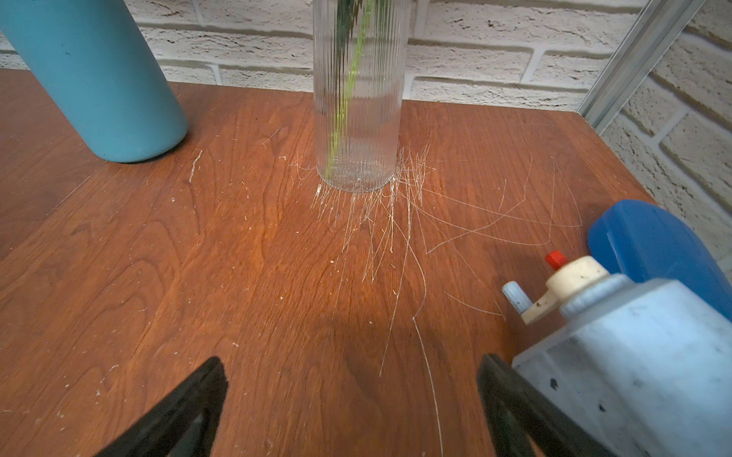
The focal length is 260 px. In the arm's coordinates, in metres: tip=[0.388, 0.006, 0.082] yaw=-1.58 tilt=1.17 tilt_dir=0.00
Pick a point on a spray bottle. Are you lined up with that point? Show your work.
Spray bottle: pixel (618, 356)
Where the gripper would land if lowered straight down: (355, 404)
Error right in the picture ~ 0.102 m
Error up in the picture ~ 0.006 m
Picture right, in the arm's axes = (cos(yaw), sin(yaw)) = (cos(-1.58), sin(-1.58)) = (-0.009, -1.000)
Picture up, in the arm's axes = (-sin(yaw), cos(yaw)) = (1.000, -0.009)
Move = error right * picture right + error up * picture up = 0.102 * (-0.009, -1.000) + 0.006 * (1.000, -0.009) = (0.005, -0.102) m
New position = tip + move = (0.388, 0.006) + (0.005, -0.102) = (0.393, -0.096) m
Distance to move = sqrt(0.005**2 + (-0.102)**2) = 0.102 m
Lined up (within 0.02 m)? 0.102 >= 0.02, so no
